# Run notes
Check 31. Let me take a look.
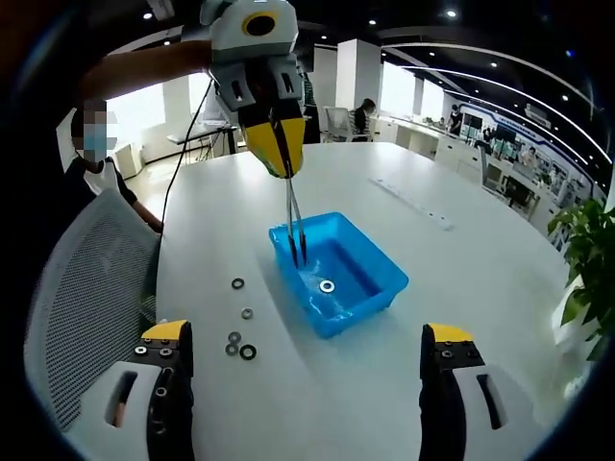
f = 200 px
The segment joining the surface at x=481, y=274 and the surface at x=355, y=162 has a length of 58 centimetres.
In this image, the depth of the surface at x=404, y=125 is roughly 270 centimetres.
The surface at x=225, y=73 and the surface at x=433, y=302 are 37 centimetres apart.
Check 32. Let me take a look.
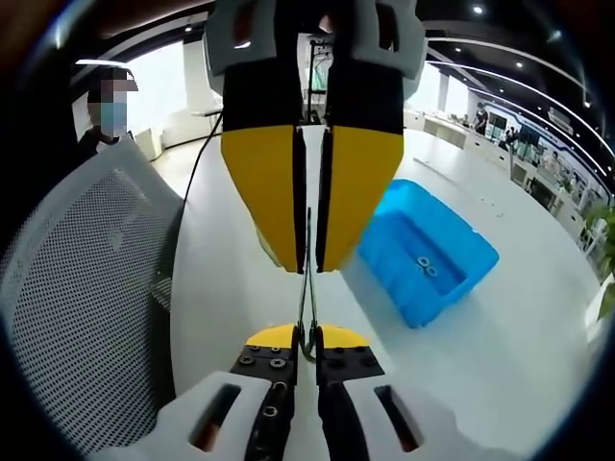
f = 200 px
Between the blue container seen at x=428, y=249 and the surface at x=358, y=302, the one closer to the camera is the surface at x=358, y=302.
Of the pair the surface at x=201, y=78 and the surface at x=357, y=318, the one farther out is the surface at x=201, y=78.
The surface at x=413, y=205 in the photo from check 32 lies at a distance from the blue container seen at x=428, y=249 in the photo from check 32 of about 7 centimetres.
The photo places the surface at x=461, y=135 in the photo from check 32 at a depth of 217 centimetres.
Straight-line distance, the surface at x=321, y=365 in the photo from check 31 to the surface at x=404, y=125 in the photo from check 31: 354 centimetres.
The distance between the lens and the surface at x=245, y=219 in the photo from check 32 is 26 centimetres.
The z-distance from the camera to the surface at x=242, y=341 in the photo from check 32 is 14 centimetres.
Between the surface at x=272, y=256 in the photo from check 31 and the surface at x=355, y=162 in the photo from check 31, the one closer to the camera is the surface at x=272, y=256 in the photo from check 31.
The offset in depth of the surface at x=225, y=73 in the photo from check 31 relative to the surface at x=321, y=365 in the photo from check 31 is -6 centimetres.
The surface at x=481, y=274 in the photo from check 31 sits 28 centimetres from the camera.
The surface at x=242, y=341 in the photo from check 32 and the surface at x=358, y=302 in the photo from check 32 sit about 10 centimetres from each other.
